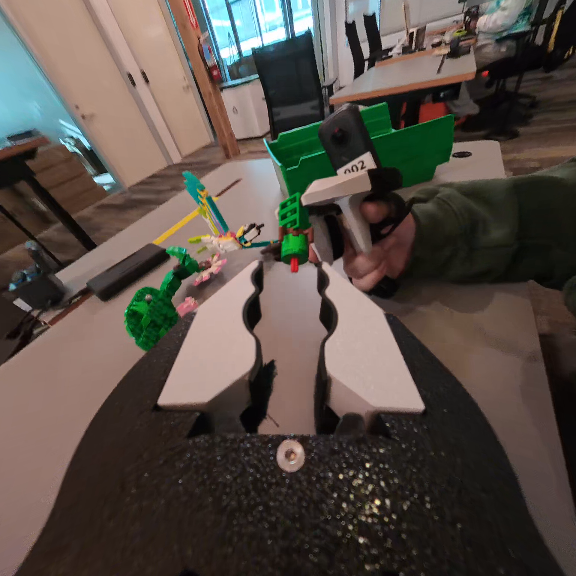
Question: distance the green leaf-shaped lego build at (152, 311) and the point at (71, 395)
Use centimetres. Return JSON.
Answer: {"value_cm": 13.0}

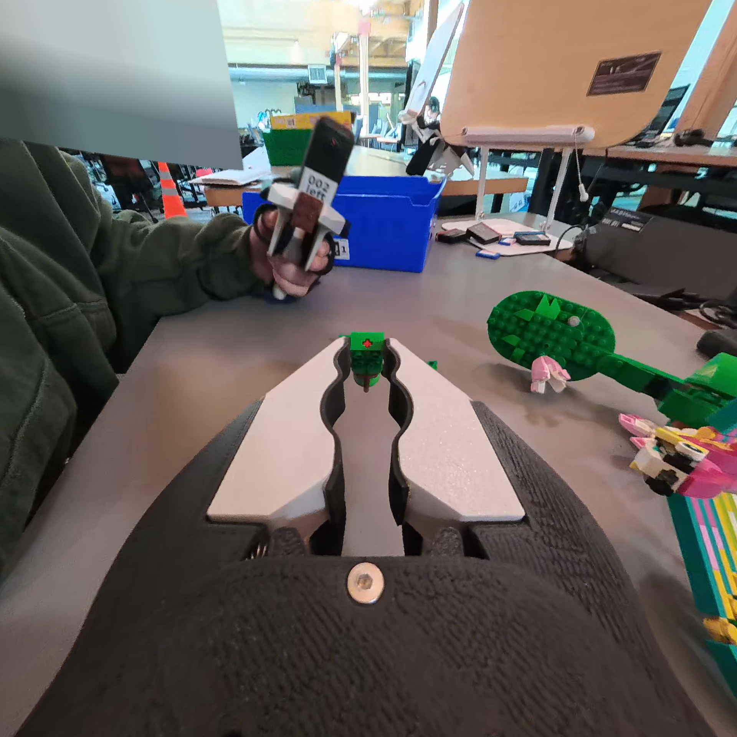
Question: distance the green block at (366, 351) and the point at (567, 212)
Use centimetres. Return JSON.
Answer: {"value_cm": 239.5}

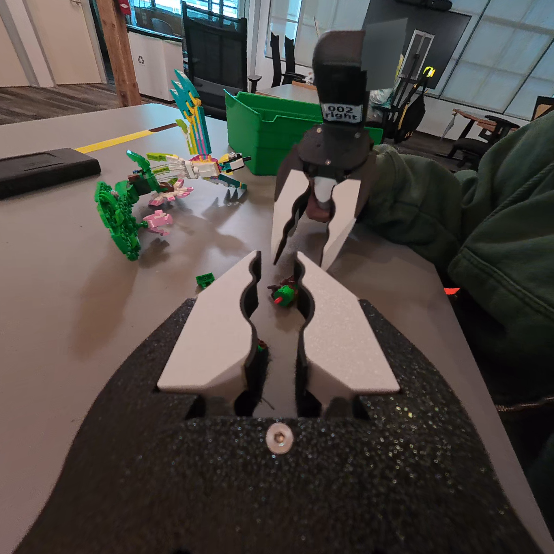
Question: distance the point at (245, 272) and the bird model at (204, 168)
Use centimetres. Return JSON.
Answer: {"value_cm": 24.5}

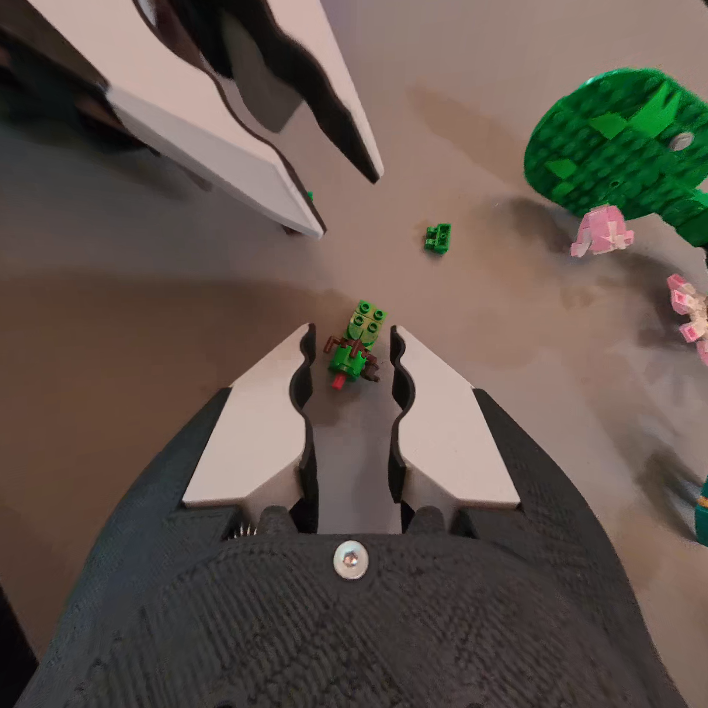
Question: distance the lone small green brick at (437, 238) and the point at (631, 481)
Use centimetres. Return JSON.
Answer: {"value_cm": 18.2}

